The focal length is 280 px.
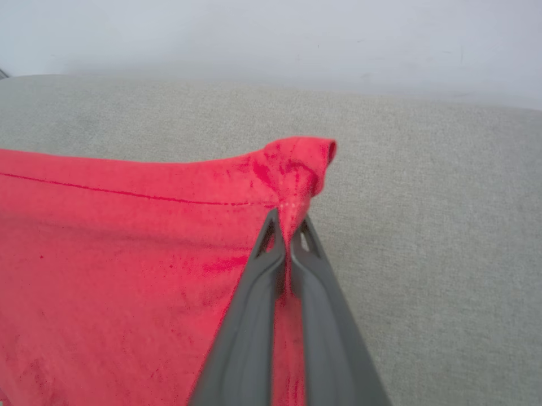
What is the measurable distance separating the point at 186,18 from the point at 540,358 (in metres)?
0.668

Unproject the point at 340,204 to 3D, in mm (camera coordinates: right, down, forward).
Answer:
(69, 2, 270)

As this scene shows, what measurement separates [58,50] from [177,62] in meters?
0.335

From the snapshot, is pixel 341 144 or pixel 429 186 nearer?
pixel 429 186

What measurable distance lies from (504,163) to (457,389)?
0.226 metres

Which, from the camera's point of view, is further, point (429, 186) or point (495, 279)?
point (429, 186)

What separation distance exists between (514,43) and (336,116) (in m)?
0.321

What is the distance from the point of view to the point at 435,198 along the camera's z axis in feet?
0.858

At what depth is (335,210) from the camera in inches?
10.57

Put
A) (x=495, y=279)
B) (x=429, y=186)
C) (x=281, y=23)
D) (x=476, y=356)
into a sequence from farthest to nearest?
(x=281, y=23)
(x=429, y=186)
(x=495, y=279)
(x=476, y=356)

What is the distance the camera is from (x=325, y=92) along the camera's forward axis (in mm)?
371

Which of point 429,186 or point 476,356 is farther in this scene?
point 429,186

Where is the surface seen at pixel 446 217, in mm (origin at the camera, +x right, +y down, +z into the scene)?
(165, 14, 251)

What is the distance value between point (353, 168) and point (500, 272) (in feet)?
0.530

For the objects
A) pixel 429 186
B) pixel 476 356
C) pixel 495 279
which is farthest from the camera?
pixel 429 186

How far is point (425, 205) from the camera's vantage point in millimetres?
259

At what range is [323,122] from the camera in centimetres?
33.5

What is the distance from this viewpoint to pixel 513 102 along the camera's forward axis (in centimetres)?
45.7

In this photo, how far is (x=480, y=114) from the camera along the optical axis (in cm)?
31.9

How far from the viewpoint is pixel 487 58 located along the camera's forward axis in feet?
1.351

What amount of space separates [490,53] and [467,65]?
36mm

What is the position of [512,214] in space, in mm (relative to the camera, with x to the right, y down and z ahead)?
(229, 11, 245)

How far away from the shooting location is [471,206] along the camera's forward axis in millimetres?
253
